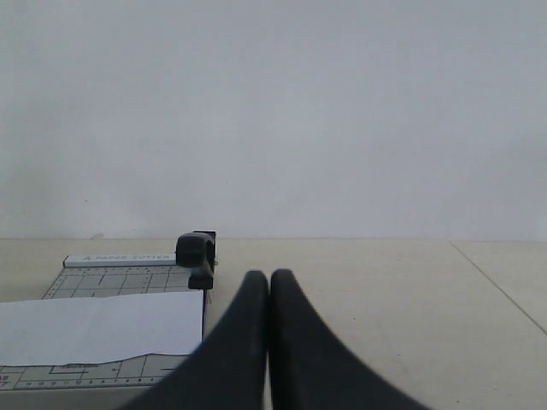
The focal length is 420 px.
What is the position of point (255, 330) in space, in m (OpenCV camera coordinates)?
(-0.003, 0.030, 0.085)

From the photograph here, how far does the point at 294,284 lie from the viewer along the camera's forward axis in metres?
0.11

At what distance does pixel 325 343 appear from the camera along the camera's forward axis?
3.16 inches

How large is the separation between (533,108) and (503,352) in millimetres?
373

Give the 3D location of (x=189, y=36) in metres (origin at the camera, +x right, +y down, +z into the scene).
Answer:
(-0.111, -0.201, 0.589)

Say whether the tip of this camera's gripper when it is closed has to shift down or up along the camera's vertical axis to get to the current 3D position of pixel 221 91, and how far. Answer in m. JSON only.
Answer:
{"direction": "up", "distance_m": 0.166}

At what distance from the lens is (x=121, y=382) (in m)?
0.37

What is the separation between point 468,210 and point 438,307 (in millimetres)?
227

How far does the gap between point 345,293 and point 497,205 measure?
326mm

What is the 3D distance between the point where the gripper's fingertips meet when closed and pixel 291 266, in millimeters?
520

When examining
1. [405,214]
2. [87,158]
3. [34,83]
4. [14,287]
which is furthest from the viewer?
[405,214]

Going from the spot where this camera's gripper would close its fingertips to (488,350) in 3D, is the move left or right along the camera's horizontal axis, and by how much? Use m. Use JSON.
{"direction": "right", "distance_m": 0.244}

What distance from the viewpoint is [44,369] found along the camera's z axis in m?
0.38

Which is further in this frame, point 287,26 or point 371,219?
point 371,219

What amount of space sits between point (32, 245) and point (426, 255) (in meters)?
0.63

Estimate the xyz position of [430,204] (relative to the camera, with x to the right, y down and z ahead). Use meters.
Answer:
(0.267, 0.038, 0.702)

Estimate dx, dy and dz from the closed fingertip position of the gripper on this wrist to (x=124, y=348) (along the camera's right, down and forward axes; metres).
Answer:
(-0.138, 0.125, 0.284)

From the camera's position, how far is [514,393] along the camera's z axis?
416 mm

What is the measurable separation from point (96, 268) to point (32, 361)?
6.50 inches

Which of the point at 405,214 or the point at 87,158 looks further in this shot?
the point at 405,214

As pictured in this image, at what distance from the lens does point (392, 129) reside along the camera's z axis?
65.1 cm

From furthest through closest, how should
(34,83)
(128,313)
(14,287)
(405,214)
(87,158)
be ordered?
(405,214)
(87,158)
(34,83)
(14,287)
(128,313)

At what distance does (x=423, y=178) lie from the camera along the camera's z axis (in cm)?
68.4

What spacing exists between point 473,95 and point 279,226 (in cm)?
36.0

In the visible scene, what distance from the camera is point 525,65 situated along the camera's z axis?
2.032ft

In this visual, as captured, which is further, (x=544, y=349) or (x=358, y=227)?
(x=358, y=227)

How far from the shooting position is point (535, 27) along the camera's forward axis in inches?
23.62
